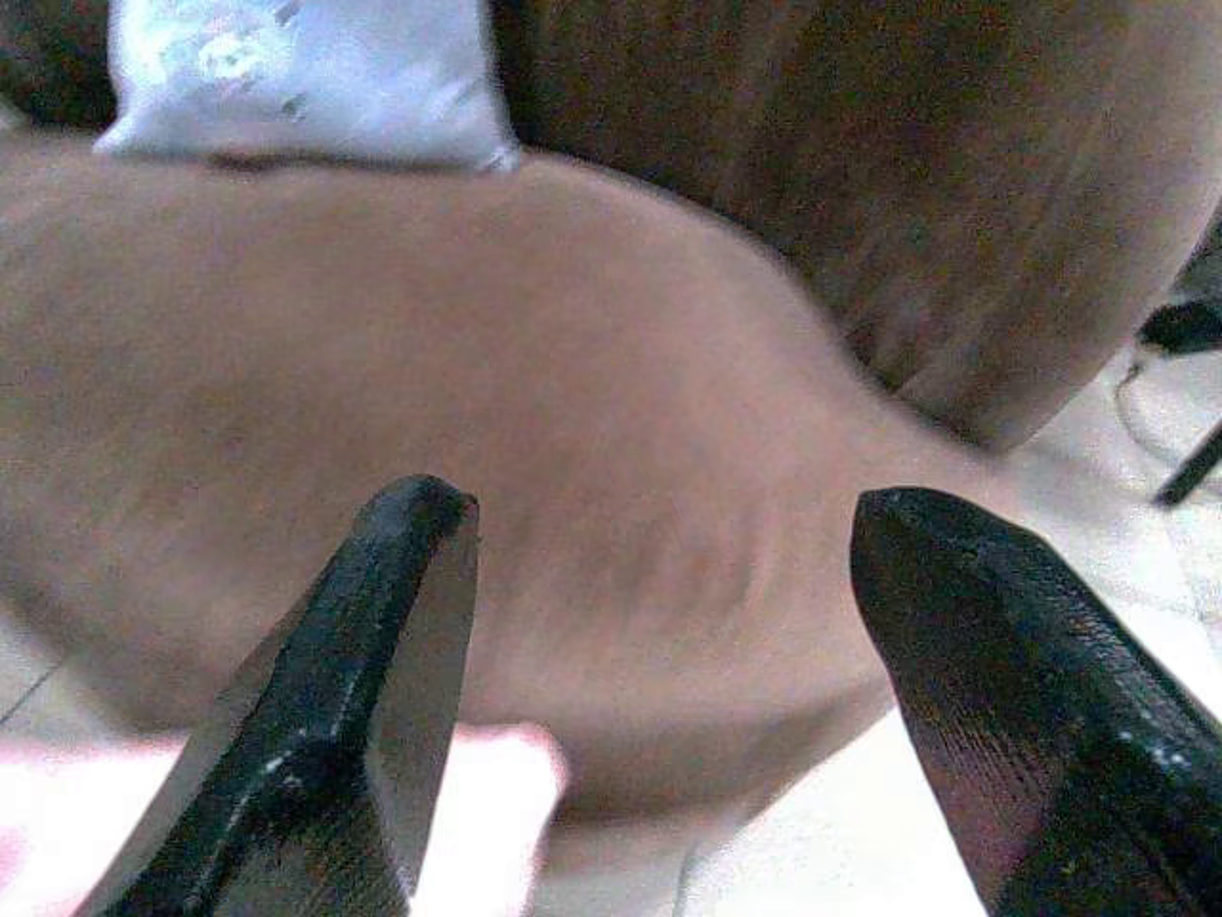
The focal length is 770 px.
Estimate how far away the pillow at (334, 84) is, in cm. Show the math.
Real span ~ 26.2 cm
Edges: (115, 84), (497, 84)
Span in pixels = 497 - 115 = 382 px
Depth = focal length * real span / span in pixels = 770 * 26.2 / 382 = 52.8 cm
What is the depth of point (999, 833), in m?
0.070
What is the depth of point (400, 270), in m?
0.461
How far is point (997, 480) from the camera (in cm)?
47.9
